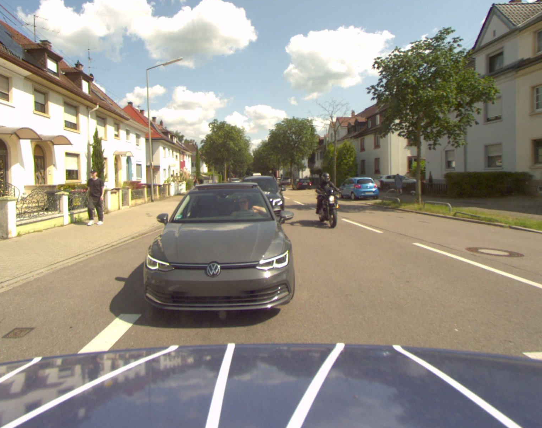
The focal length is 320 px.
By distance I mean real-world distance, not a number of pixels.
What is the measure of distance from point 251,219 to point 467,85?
47.7ft

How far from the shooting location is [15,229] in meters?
7.41

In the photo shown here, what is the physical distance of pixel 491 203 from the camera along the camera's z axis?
17.7m

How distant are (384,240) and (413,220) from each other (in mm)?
5032

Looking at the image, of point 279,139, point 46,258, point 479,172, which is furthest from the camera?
point 279,139

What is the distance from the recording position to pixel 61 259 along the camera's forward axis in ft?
21.2

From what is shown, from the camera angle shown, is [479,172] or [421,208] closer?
[421,208]

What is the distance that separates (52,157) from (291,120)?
37061 mm

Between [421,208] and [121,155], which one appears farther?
[121,155]

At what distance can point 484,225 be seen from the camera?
37.1ft

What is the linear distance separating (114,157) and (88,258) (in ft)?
62.1

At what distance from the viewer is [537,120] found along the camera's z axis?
63.7ft

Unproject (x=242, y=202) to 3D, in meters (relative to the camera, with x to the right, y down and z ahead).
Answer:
(-0.48, -0.20, 4.98)

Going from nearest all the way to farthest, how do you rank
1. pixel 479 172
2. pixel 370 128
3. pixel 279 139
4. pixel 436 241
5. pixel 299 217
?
pixel 436 241
pixel 299 217
pixel 479 172
pixel 370 128
pixel 279 139

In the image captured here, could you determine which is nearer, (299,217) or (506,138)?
(299,217)

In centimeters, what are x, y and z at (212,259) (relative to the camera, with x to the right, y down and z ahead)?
(-67, 49, 354)

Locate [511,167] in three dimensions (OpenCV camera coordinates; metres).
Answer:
(14.28, -2.98, 21.40)

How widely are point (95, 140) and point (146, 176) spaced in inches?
508

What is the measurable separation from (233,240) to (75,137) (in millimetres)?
17614

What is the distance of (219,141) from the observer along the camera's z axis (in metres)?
26.3

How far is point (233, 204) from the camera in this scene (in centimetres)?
513

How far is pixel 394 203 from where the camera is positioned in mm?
18088

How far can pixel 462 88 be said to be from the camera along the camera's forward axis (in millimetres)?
14592
